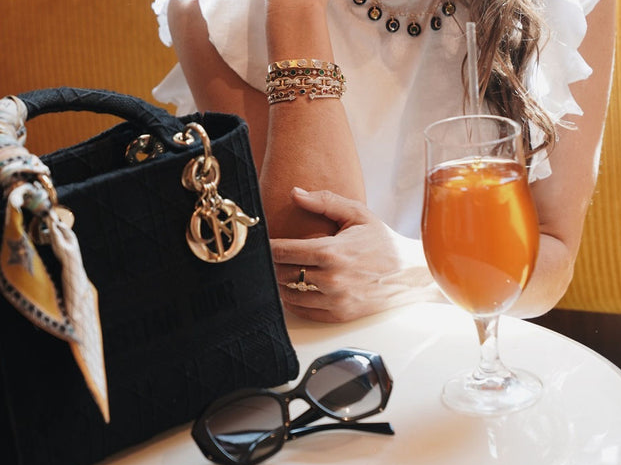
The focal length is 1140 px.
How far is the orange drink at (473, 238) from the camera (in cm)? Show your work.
Opposite edges: (480, 158), (480, 318)
Real size ≈ 12.9 cm
Size in the image = 318 - 158 = 160 px
Depth = focal length × real size / size in the image = 1140 × 12.9 / 160 = 91.9 cm
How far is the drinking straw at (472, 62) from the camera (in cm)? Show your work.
Opposite edges: (470, 21), (475, 115)
Real size ≈ 9.2 cm
Size in the image = √((475 - 470)² + (115 - 21)²) = 94 px
Depth = focal length × real size / size in the image = 1140 × 9.2 / 94 = 111.6 cm
